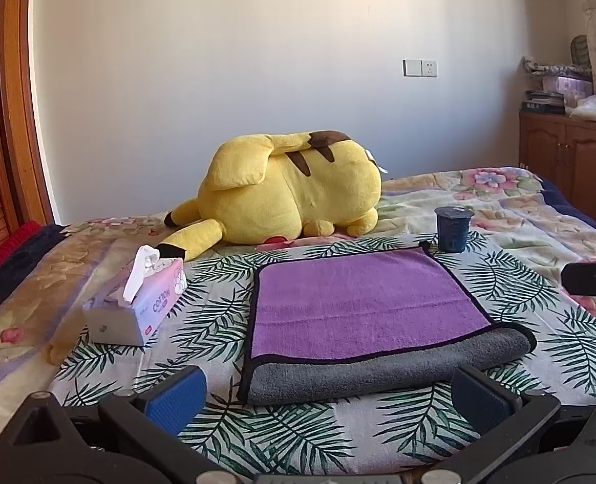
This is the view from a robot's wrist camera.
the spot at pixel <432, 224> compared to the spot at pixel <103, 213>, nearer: the spot at pixel <432, 224>
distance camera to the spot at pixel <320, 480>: 0.06 metres
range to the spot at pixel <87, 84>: 1.55 metres
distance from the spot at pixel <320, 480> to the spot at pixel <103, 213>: 2.01 metres
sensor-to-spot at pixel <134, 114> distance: 1.64 metres
